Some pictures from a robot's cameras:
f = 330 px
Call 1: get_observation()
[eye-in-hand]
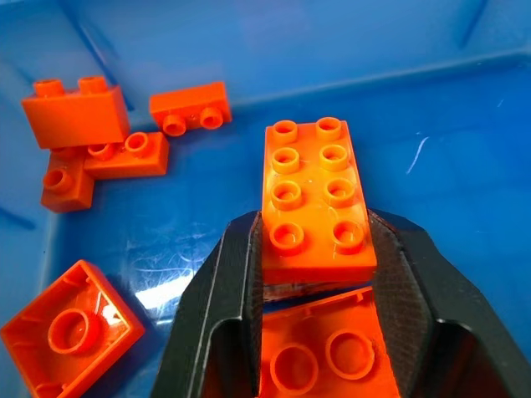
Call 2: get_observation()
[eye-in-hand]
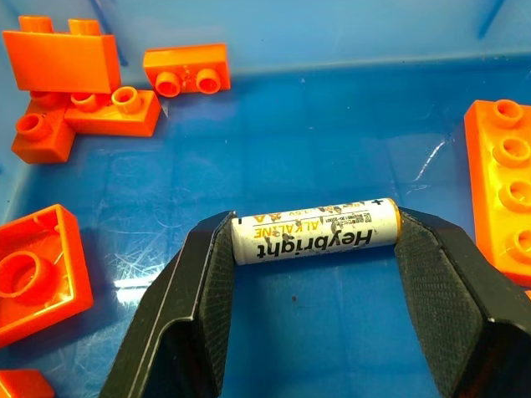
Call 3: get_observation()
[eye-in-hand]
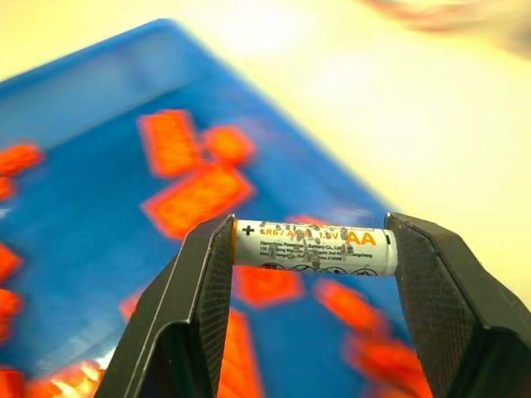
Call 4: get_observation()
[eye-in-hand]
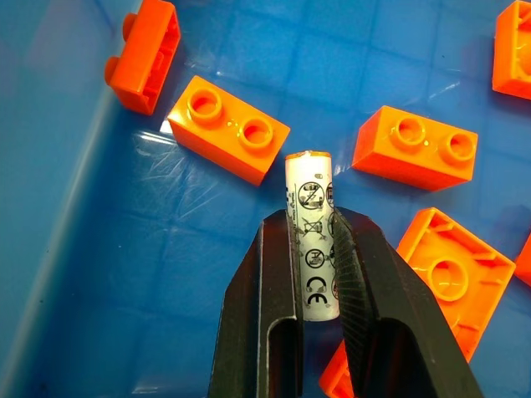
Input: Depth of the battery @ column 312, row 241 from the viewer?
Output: 0.095 m from the camera.
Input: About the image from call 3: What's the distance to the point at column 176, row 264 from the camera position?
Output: Roughly 0.070 m.
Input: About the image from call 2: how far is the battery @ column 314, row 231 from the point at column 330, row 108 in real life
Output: That's roughly 0.060 m.
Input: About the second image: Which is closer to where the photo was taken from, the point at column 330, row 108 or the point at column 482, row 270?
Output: It's the point at column 482, row 270.
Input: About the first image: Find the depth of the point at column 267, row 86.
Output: Roughly 0.141 m.
